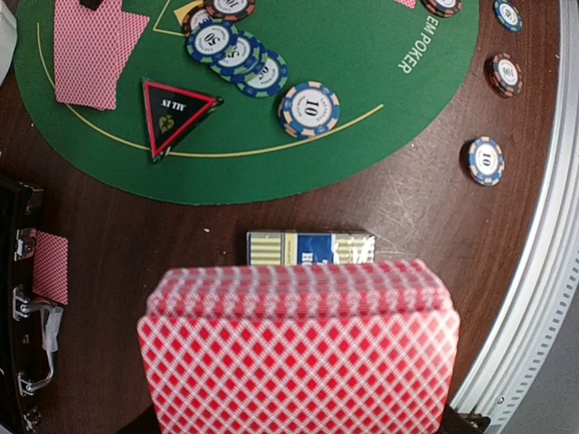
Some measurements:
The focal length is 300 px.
What is the depth value of the chips at pixel 309,108 (cm)? Digits only.
20.1
Give me the range from the camera to the deck at pixel 298,362. Report lengths in cm. Digits only.
5.1
Can you tell how far the dark brown wooden tabletop at pixel 398,209 is from the camera (cm)? Digits only.
23.3
Depth estimate for the spot at pixel 71,306, please. Report lengths in cm. Digits only.
21.9
